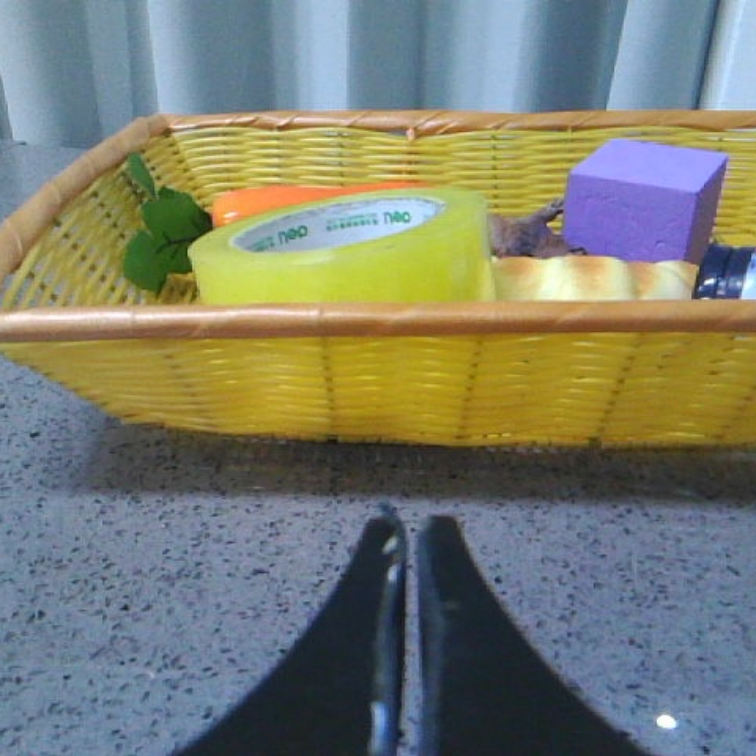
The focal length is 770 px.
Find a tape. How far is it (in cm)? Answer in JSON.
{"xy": [392, 244], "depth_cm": 25.1}
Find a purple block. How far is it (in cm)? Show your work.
Pixel: (641, 197)
Edges: (568, 191), (716, 211)
Size in pixels = sqrt((716 - 568)^2 + (211 - 191)^2) = 149 px
Real size: about 7.2 cm
Depth = focal length * real size / size in pixels = 770 * 7.2 / 149 = 37.2 cm
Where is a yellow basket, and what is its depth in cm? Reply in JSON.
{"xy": [561, 374], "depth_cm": 23.2}
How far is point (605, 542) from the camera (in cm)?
23.5
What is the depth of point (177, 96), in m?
0.636
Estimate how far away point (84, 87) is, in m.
0.659
